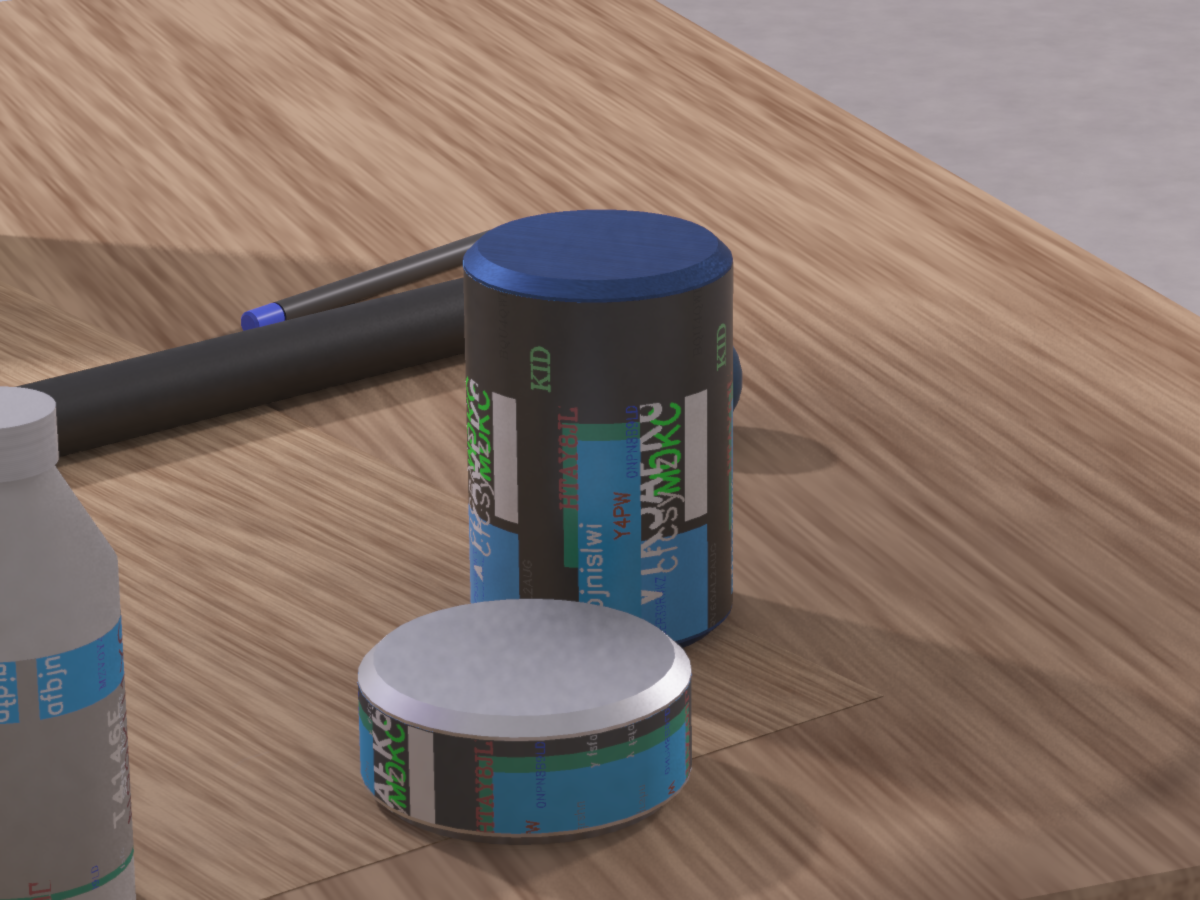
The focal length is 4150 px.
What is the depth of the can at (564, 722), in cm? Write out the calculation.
Real size: about 8.4 cm
Opposite edges: (359, 722), (691, 722)
Size in the image = 691 - 359 = 332 px
Depth = focal length * real size / size in the image = 4150 * 8.4 / 332 = 105.0 cm
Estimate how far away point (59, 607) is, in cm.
94.9
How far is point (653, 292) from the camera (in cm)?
110.5
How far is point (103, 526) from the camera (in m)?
1.244
